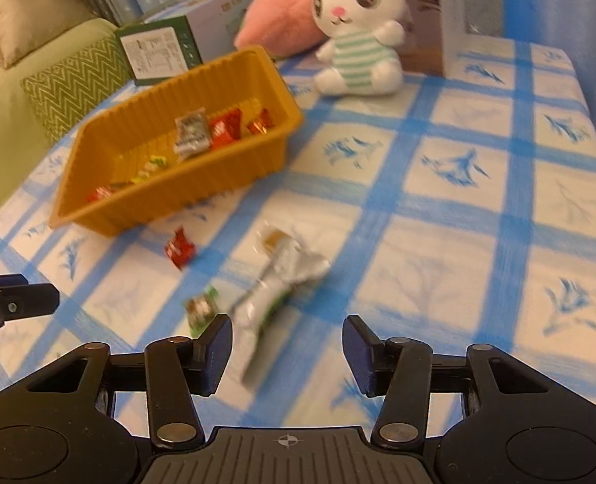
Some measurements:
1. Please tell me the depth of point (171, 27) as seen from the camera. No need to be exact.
0.51 m
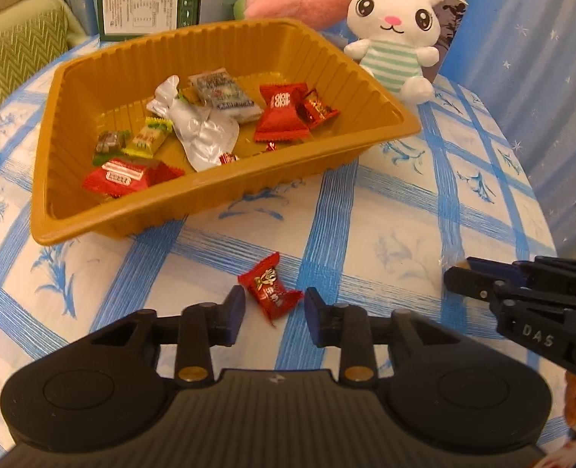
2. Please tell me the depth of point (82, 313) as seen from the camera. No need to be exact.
0.14 m
